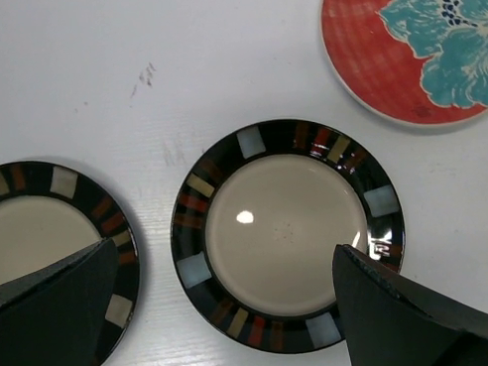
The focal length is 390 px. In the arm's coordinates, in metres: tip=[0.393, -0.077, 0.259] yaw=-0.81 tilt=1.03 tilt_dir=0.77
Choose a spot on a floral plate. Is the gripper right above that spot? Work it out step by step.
Floral plate: pixel (428, 39)
Going straight down, the gripper lands at: (236, 257)
Gap right in the picture ≈ 0.199 m
Gap up in the picture ≈ 0.230 m
Picture right, in the arm's axes = (cos(yaw), sin(yaw)) = (cos(-0.81), sin(-0.81)) = (0.689, -0.724)
Picture up, in the arm's axes = (-sin(yaw), cos(yaw)) = (0.724, 0.689)
Move = gap right × picture right + gap up × picture up = 0.199 × (0.689, -0.724) + 0.230 × (0.724, 0.689) = (0.304, 0.014) m
Target = tip + move = (0.393, -0.077) + (0.304, 0.014) = (0.697, -0.063) m
Length of the move = √(0.304² + 0.014²) = 0.304 m
Lined up (within 0.02 m)? 0.304 ≥ 0.02, so no
